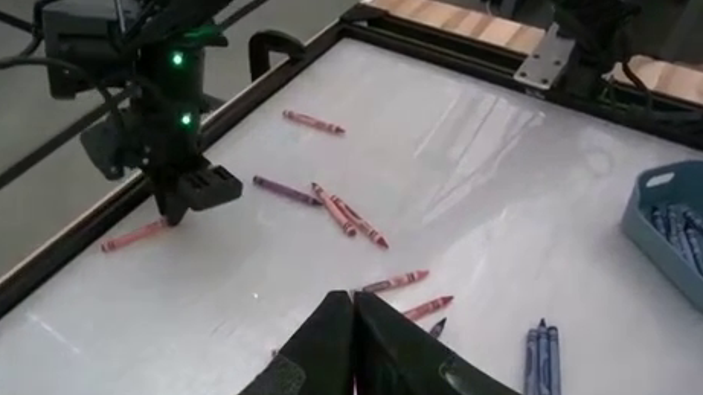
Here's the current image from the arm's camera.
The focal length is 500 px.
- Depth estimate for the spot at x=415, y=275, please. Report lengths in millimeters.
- 506 millimeters
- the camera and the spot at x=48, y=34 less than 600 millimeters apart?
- Yes
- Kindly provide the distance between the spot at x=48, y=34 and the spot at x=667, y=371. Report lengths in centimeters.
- 59.9 centimeters
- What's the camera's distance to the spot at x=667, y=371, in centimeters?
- 45.3 centimeters
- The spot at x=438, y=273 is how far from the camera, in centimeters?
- 51.0 centimeters
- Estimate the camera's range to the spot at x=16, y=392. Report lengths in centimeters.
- 38.8 centimeters
